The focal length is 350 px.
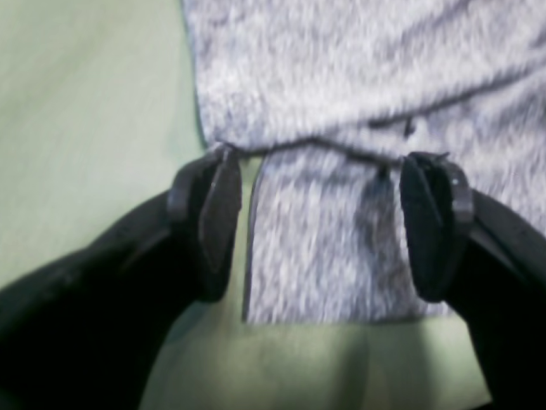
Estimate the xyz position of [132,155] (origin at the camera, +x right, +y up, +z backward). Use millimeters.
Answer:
(-44, 16, -117)

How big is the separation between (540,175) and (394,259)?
68mm

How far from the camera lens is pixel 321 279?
0.376 feet

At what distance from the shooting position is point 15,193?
0.112 metres

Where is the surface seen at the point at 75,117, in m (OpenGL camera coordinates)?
(-0.061, 0.027, -0.117)

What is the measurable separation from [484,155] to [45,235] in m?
0.148

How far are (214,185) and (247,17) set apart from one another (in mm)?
74

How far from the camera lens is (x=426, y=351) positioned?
11.6 centimetres

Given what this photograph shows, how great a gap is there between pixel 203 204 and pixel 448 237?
5.5 cm

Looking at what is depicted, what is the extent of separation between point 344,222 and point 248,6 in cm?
8.5

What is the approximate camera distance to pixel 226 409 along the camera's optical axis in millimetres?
110

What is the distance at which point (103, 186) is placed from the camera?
115mm

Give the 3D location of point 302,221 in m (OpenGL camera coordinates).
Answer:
(0.010, -0.005, -0.115)

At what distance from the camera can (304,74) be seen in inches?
4.68

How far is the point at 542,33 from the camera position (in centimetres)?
12.8

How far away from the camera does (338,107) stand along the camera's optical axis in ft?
0.372

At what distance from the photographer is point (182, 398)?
0.109 m
